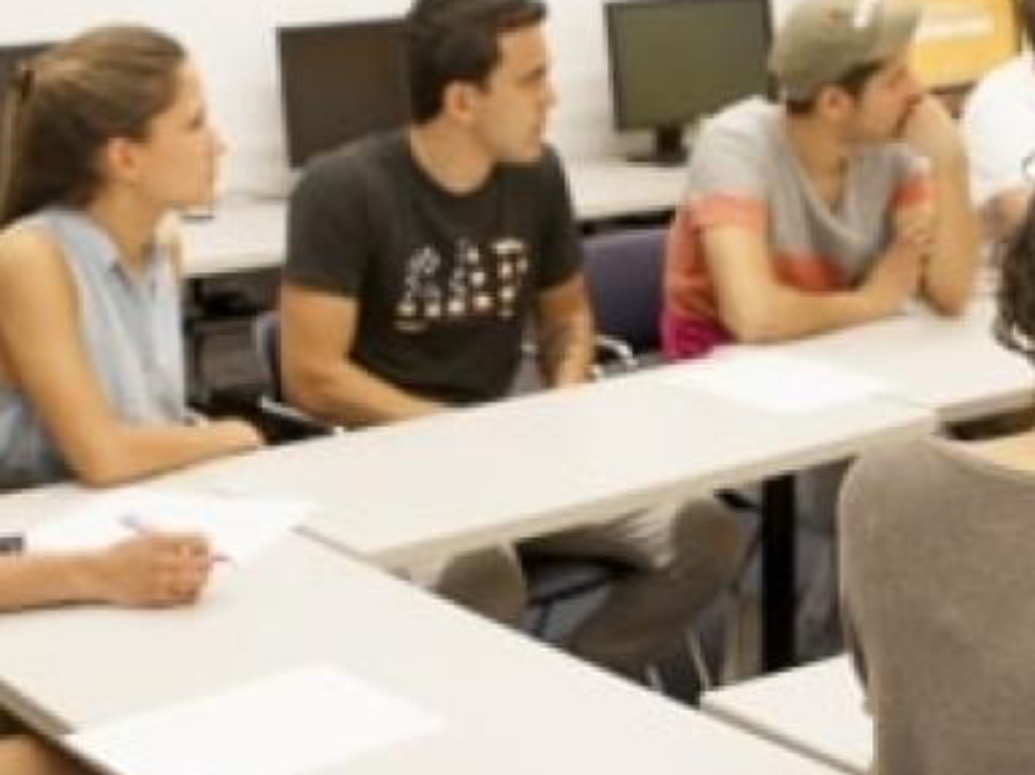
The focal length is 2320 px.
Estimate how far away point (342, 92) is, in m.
5.285
